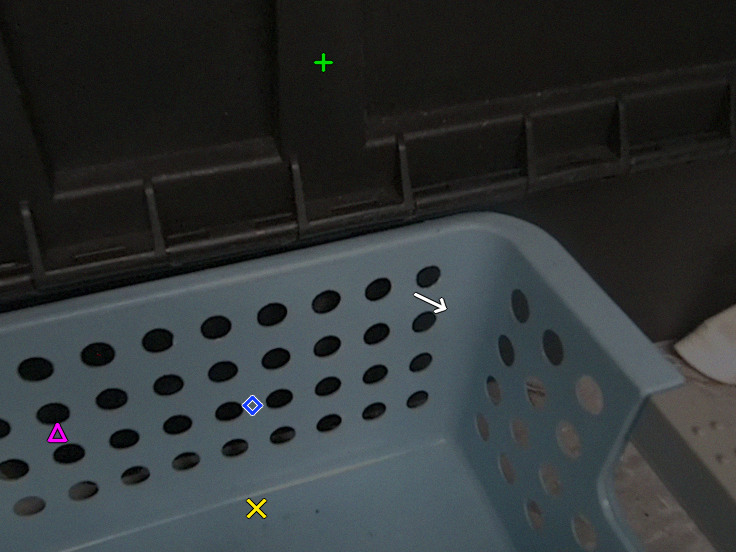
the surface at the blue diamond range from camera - 0.184 m
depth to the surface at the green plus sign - 0.133 m
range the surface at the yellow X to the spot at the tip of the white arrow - 0.084 m
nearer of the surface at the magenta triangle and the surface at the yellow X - the surface at the magenta triangle
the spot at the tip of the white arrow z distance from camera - 0.185 m
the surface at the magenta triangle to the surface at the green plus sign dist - 0.111 m
